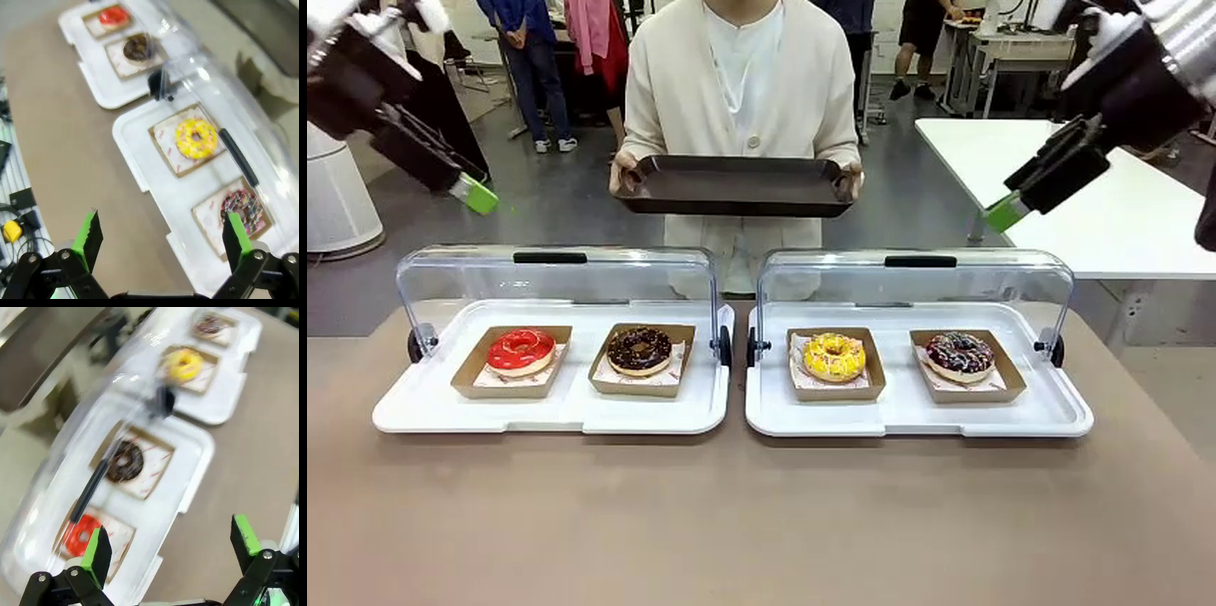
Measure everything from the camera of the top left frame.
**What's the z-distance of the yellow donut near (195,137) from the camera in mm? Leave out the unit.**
503

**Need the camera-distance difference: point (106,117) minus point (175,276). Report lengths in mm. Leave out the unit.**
122

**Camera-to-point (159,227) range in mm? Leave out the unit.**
462

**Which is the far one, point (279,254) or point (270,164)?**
point (270,164)

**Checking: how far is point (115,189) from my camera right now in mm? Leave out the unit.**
492

